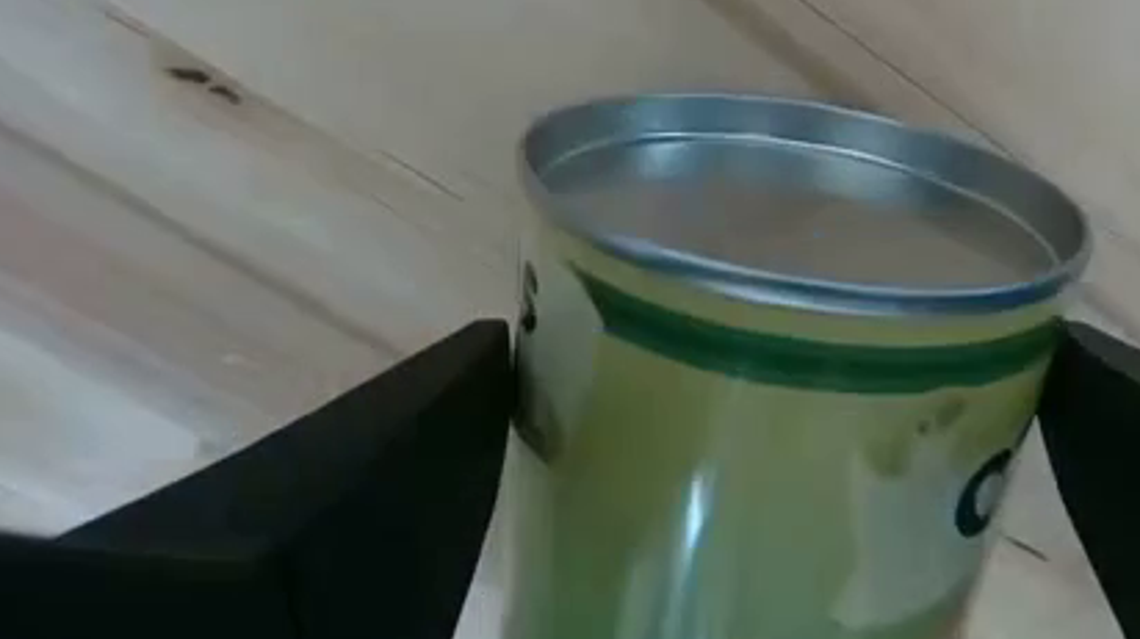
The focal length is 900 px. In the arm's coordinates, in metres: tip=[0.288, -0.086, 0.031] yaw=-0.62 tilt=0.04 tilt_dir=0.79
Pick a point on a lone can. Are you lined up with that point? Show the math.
Lone can: at (781, 396)
Going straight down, the gripper lands at: (779, 360)
Gap right in the picture ≈ -0.003 m
Gap up in the picture ≈ 0.010 m (as if seen from straight overhead; perspective puts the point's pixel below the landing spot)
Picture right, in the arm's axes = (cos(yaw), sin(yaw)) = (cos(-0.62), sin(-0.62)) = (0.814, -0.581)
Picture up, in the arm's axes = (-sin(yaw), cos(yaw)) = (0.581, 0.814)
Move = gap right × picture right + gap up × picture up = -0.003 × (0.814, -0.581) + 0.010 × (0.581, 0.814) = (0.003, 0.010) m
New position = tip + move = (0.288, -0.086) + (0.003, 0.010) = (0.291, -0.076) m
Distance to move = √(0.003² + 0.010²) = 0.010 m
Lined up (within 0.02 m)? 0.010 < 0.02, so yes
